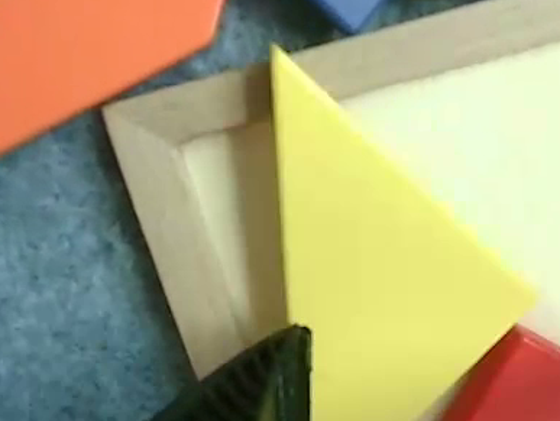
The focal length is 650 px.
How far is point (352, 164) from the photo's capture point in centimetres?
11.7

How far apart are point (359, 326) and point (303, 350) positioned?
0.013 metres

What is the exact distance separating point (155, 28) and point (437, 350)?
0.256 ft

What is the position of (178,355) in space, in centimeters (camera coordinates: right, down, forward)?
(-2.0, 2.9, 13.5)

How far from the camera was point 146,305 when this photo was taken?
0.438ft

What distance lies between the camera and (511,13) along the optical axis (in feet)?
0.370

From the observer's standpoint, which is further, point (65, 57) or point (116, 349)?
point (116, 349)

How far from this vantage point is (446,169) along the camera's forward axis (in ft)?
0.408

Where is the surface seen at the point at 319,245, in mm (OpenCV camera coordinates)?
(7, 6, 120)

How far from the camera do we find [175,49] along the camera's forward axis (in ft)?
0.377

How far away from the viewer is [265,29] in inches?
4.87

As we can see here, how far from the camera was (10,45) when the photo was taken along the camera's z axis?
0.112 meters

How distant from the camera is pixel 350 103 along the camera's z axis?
0.122 meters

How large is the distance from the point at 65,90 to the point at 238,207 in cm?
3.6

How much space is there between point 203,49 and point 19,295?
0.060 meters

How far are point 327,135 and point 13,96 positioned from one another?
0.052 meters

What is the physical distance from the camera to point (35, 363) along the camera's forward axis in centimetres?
13.6

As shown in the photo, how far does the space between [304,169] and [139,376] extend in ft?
0.183

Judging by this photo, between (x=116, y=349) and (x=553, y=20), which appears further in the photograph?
(x=116, y=349)

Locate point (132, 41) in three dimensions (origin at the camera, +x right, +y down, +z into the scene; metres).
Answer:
(-0.024, -0.028, 0.114)
